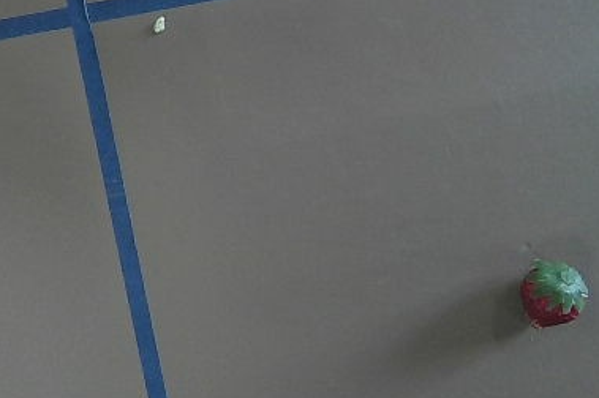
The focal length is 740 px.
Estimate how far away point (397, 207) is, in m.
0.382
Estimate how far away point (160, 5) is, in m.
0.370
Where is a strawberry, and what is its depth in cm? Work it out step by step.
Position in the image: (552, 291)
Opposite edges: (548, 261), (560, 322)
Size in pixels = √((560 − 548)² + (322 − 261)²) = 62 px
Physical size ≈ 3.1 cm
Depth = focal length × physical size ÷ size in pixels = 740 × 3.1 ÷ 62 = 37.0 cm
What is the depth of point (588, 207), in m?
0.383
